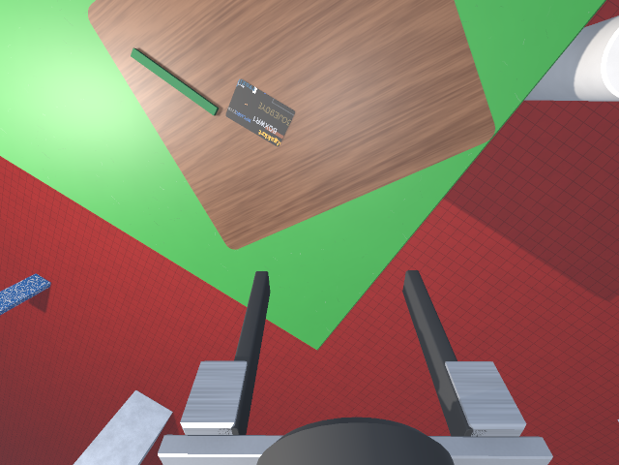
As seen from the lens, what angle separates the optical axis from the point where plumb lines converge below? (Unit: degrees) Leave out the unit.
25
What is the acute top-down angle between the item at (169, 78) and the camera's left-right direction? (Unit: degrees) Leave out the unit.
34
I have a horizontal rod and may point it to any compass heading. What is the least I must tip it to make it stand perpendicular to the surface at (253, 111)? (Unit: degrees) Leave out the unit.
90
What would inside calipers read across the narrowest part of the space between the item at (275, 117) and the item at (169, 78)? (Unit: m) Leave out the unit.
0.012
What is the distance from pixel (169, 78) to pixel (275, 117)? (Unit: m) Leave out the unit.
0.154
